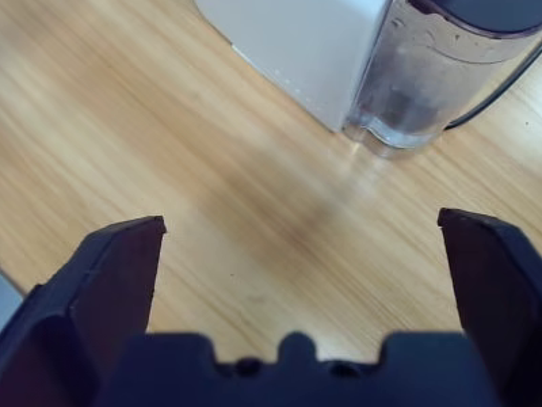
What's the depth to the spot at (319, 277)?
322 mm.
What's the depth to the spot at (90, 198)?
340 mm.
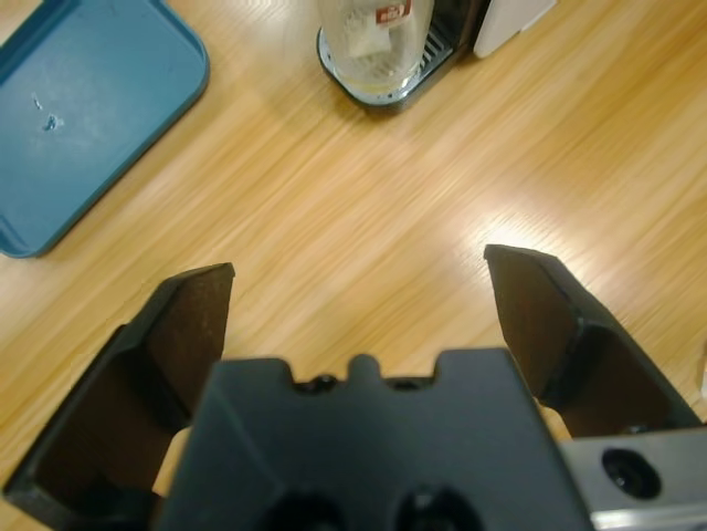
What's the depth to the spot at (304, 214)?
263 mm.
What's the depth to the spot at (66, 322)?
272 mm.
